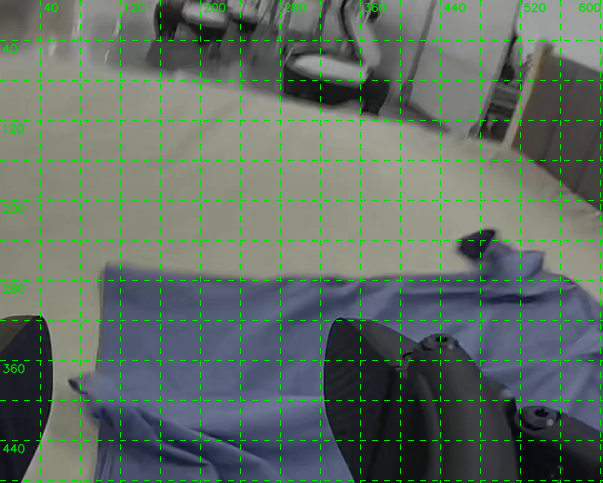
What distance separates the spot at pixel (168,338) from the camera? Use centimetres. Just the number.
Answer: 30.8
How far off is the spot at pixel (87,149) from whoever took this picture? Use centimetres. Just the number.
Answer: 49.6
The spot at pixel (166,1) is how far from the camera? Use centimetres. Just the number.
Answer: 323.9
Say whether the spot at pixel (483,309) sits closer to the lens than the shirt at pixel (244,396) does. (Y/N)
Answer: N
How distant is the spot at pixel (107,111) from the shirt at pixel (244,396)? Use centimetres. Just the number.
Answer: 54.7
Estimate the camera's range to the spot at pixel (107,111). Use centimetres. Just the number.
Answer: 61.7
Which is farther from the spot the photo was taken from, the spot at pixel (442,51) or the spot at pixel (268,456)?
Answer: spot at pixel (442,51)
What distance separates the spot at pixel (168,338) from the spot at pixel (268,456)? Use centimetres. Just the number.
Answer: 11.9
